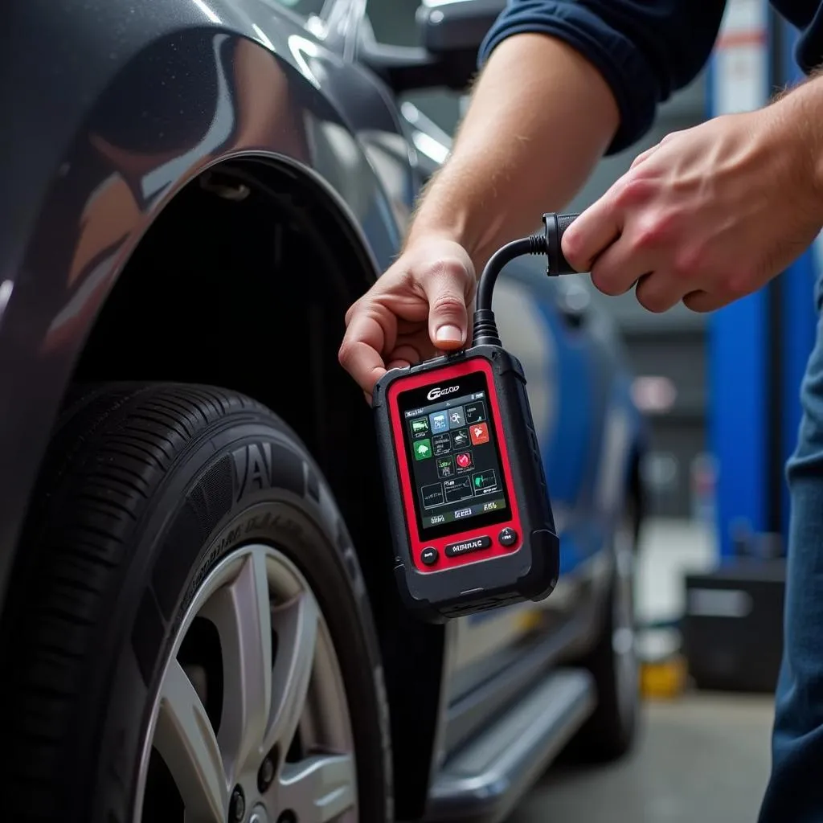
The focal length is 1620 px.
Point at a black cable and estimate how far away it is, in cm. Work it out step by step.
Location: (510, 254)
Endpoints: (474, 343), (567, 214)
Size in the image = √((567 - 474)² + (343 - 214)²) = 159 px
Real size ≈ 9.5 cm
Distance = focal length × real size / size in the image = 1620 × 9.5 / 159 = 96.8 cm
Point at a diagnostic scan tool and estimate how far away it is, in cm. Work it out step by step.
Location: (468, 468)
Endpoints: (457, 616), (504, 247)
Size in the image = √((504 - 457)² + (616 - 247)²) = 372 px
Real size ≈ 22.0 cm
Distance = focal length × real size / size in the image = 1620 × 22.0 / 372 = 95.8 cm
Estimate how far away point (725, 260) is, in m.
0.896
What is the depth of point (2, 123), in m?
0.827
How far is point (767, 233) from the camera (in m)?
0.896
